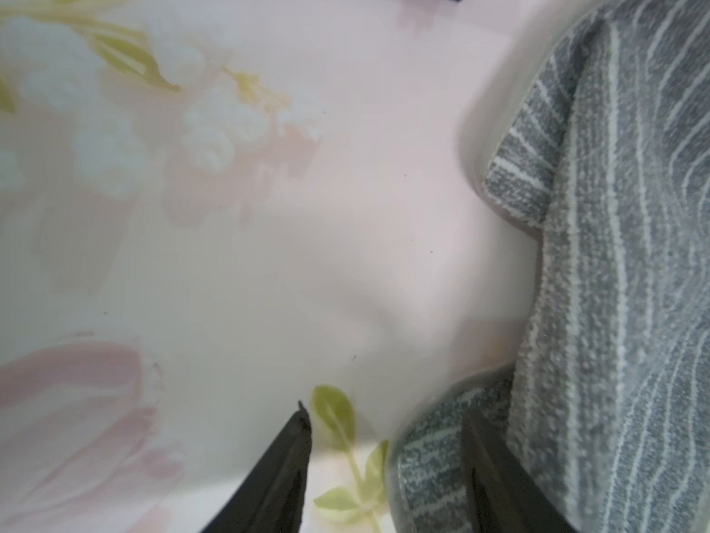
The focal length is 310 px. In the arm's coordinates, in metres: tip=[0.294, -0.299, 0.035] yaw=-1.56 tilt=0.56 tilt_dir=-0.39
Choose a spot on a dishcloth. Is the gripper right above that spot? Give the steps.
Dishcloth: at (664, 224)
Spot straight below the gripper: (375, 400)
Error right in the image ~ 0.093 m
Error up in the image ~ 0.060 m
Image right, in the arm's axes = (cos(yaw), sin(yaw)) = (cos(-1.56), sin(-1.56)) = (0.011, -1.000)
Image up, in the arm's axes = (-sin(yaw), cos(yaw)) = (1.000, 0.011)
Move = error right * image right + error up * image up = 0.093 * (0.011, -1.000) + 0.060 * (1.000, 0.011) = (0.061, -0.092) m
Goal = tip + move = (0.294, -0.299) + (0.061, -0.092) = (0.355, -0.391) m
Length of the move = sqrt(0.061**2 + (-0.092)**2) = 0.110 m
Lined up (within 0.02 m)? 0.110 >= 0.02, so no
